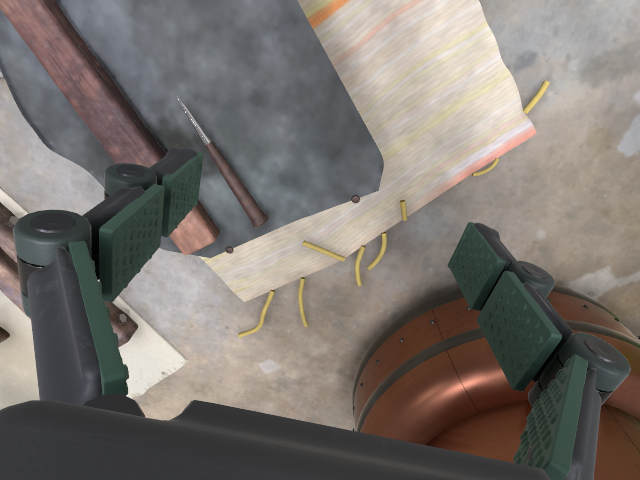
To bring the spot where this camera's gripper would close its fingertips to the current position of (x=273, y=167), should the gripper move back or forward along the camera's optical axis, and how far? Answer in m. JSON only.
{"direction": "forward", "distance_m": 0.171}

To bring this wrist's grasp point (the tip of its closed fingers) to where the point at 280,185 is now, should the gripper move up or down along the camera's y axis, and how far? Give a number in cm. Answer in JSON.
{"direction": "up", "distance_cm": 4.0}

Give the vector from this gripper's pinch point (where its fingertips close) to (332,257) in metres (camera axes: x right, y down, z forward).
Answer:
(0.015, 0.037, 0.483)

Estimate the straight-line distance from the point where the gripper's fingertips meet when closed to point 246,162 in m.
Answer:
0.192

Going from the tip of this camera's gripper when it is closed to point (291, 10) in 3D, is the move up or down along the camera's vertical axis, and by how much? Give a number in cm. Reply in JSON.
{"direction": "up", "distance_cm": 15.9}

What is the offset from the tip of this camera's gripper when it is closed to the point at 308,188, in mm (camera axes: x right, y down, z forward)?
(-16, -37, 179)

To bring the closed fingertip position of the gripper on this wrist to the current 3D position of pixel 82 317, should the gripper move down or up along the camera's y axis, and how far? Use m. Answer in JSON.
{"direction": "down", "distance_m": 0.023}

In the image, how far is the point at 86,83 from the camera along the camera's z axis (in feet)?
0.963

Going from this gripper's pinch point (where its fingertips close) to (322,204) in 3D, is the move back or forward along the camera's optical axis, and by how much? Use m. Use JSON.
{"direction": "forward", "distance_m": 0.185}

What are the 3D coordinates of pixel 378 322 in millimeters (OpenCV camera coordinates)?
(107, 151, 724)

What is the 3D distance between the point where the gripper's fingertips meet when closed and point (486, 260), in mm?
64

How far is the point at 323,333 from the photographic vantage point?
73.9cm

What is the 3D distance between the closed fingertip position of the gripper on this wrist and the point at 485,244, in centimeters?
6.3

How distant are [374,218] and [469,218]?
15.0 cm

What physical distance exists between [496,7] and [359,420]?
0.627 m

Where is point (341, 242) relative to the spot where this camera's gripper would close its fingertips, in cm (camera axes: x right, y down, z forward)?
(3.0, 1.2, 47.9)

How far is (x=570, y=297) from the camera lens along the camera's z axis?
619 millimetres

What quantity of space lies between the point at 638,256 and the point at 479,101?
38.5 centimetres

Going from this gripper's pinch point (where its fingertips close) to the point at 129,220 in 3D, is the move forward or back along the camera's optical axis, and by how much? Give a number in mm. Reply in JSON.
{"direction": "back", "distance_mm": 60}

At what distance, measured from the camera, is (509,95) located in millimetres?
540
